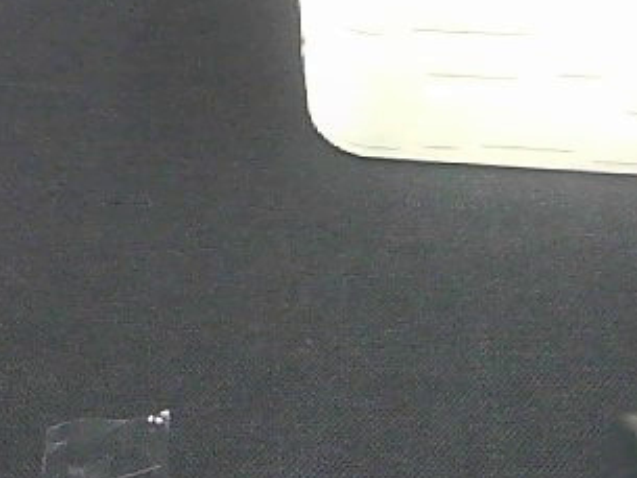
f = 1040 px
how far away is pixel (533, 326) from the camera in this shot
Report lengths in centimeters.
39.5 cm
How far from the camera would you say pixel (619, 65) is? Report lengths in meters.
0.380 m
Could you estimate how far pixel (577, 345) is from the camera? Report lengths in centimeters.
39.1 cm
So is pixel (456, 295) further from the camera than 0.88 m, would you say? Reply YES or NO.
NO
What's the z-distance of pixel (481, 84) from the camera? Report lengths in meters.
0.394 m
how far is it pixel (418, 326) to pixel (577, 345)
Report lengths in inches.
2.3 in
